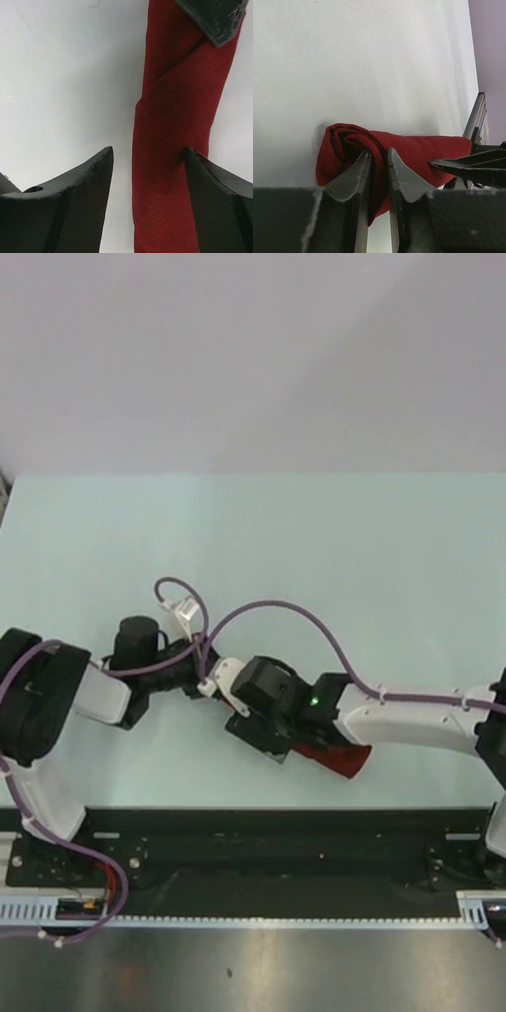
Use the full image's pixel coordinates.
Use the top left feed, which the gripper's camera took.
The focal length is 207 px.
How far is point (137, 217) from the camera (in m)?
0.166
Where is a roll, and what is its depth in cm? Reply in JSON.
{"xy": [176, 110], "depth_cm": 13.8}
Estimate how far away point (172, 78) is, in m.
0.132
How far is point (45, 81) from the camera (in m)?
0.151
